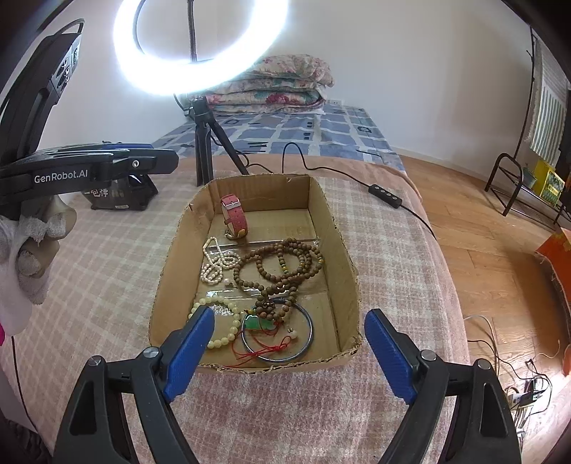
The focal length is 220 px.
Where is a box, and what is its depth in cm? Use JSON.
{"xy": [280, 205], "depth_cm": 34.4}
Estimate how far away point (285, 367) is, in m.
0.13
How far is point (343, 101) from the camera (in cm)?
123.0
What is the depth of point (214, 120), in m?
0.30
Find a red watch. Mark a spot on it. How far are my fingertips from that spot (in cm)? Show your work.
Where the fingertips would meet: pixel (288, 308), depth ≈ 12.9 cm
Red watch: pixel (235, 218), depth ≈ 25.8 cm
Forward = object depth - fingertip depth = 25.8 - 12.9 = 12.9 cm
Right of the fingertips ≈ -6.3 cm
Down from the fingertips ≈ -7.3 cm
Total distance = √(forward² + right² + down²) = √(12.9² + (-6.3)² + (-7.3)²) = 16.1 cm
